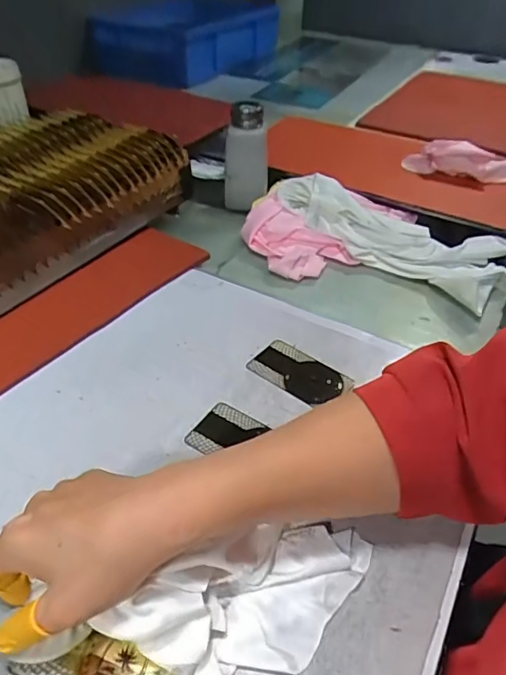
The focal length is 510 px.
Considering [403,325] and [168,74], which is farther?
[168,74]

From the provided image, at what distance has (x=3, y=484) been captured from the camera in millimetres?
354

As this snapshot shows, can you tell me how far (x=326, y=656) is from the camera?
0.915ft

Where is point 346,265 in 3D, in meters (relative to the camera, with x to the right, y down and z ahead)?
(0.107, -0.082, 0.579)

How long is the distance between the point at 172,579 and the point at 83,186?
1.233ft

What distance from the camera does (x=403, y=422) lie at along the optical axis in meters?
0.273

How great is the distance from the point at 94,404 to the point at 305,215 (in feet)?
1.202

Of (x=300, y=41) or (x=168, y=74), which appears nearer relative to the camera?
(x=168, y=74)

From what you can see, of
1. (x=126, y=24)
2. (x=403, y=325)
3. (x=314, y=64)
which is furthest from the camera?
(x=314, y=64)

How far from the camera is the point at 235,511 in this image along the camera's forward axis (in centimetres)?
25.8

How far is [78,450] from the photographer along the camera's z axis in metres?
0.373

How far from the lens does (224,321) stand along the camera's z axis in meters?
0.495

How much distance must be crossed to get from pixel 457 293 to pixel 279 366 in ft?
0.717

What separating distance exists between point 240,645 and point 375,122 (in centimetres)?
79.8

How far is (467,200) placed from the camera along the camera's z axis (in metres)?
0.694

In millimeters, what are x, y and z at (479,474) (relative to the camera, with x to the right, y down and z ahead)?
(122, 74, 271)

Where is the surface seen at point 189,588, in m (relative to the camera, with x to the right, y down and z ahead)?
(-0.034, 0.136, 0.274)

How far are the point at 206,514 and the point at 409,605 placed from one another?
14.3 cm

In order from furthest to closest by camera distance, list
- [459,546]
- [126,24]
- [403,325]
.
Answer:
1. [126,24]
2. [403,325]
3. [459,546]

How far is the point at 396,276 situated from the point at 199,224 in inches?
10.45

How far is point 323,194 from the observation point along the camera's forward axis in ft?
2.123

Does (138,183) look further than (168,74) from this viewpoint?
No

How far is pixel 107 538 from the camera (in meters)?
0.246
